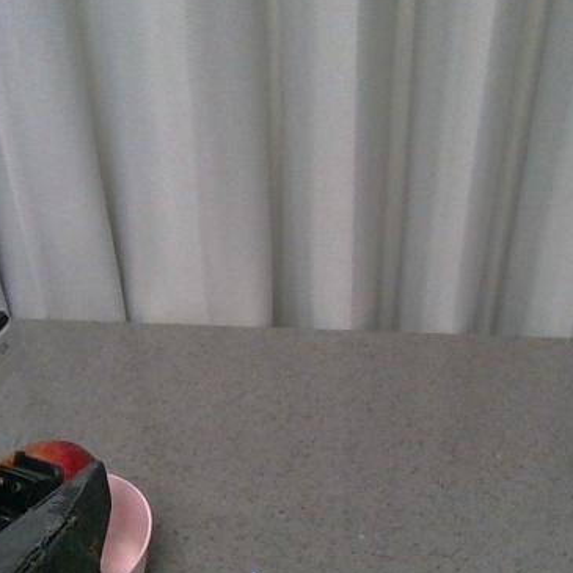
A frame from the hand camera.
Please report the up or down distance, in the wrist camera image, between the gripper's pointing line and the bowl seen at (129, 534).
down by 0.265 metres
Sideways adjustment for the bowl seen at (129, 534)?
left by 0.128 metres
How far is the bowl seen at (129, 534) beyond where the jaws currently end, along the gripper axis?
~0.229 metres
